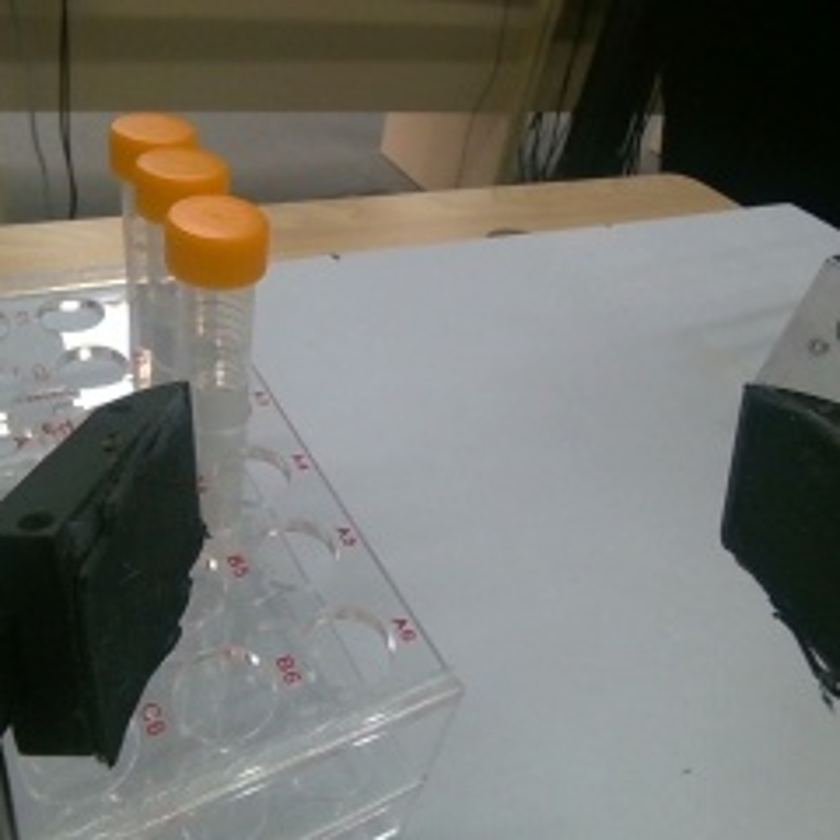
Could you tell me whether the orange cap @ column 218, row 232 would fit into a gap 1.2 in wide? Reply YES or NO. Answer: YES
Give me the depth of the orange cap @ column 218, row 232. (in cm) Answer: About 14.7 cm
